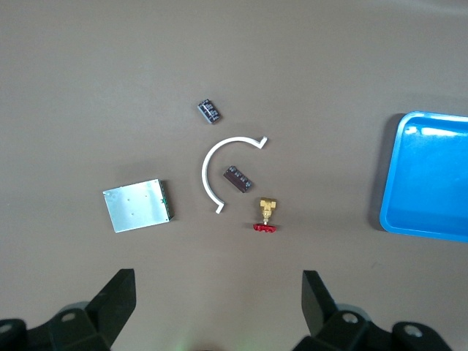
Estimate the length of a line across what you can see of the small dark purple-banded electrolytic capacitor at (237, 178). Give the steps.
True size: about 6.1 cm
Edges: (227, 169), (248, 188)
Size in the image = sqrt((248 - 227)^2 + (188 - 169)^2) = 28 px
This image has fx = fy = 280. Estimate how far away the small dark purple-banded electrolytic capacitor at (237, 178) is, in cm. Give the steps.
Depth = focal length * true size / size in the image = 280 * 6.1 / 28 = 61.0 cm
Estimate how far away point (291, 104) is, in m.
0.615
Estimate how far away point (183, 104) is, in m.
0.624
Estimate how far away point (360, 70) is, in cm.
59.9
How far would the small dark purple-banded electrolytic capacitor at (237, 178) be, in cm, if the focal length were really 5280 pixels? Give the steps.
Depth = focal length * true size / size in the image = 5280 * 6.1 / 28 = 1150.3 cm
